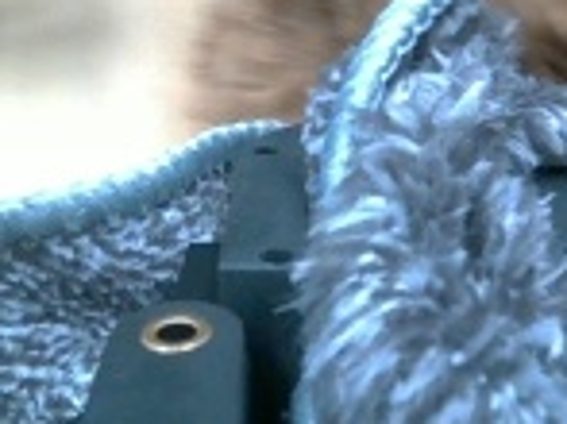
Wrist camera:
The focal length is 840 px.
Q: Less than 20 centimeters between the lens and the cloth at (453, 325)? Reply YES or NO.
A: YES.
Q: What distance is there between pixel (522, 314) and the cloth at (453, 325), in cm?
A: Approximately 0.8 centimeters.
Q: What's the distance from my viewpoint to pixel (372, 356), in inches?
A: Maybe 2.6 inches.
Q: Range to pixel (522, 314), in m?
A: Pixel (522, 314) sits about 0.073 meters away.
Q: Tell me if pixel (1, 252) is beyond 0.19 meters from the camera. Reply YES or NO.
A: NO.
